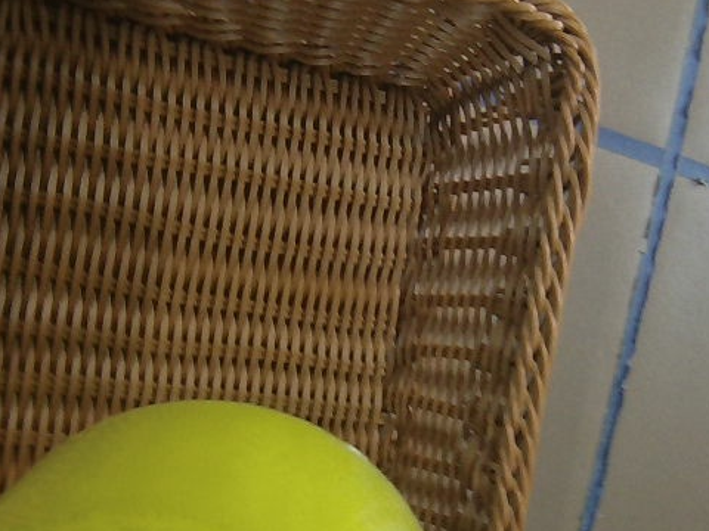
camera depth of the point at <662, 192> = 0.35m
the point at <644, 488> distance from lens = 0.35m
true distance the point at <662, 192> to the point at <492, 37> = 0.15m
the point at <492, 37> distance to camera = 0.25m
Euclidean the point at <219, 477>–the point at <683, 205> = 0.31m
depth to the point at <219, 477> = 0.11m
